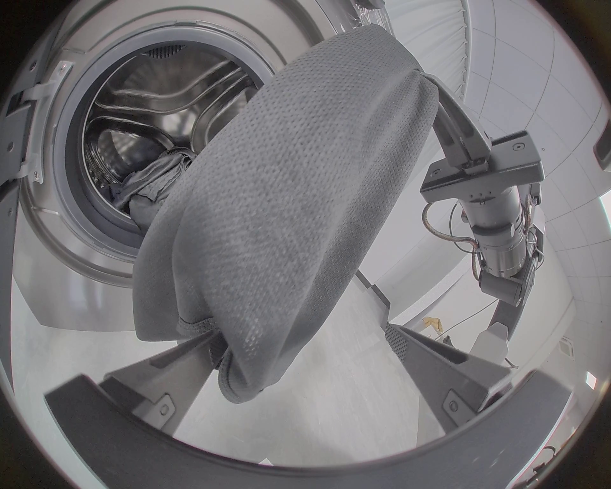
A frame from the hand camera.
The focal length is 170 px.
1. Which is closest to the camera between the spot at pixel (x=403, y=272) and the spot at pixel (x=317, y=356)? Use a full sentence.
Depth-wise, of the spot at pixel (x=403, y=272) and the spot at pixel (x=317, y=356), the nearer is the spot at pixel (x=317, y=356).
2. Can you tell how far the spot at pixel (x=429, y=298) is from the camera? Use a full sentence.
The distance from the camera to the spot at pixel (x=429, y=298) is 1362mm.
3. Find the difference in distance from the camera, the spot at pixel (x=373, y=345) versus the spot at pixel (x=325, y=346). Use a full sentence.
The spot at pixel (x=373, y=345) is more remote from the camera than the spot at pixel (x=325, y=346) by 357mm.
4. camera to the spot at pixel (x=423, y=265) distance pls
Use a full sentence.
The spot at pixel (x=423, y=265) appears at a camera distance of 2025mm.
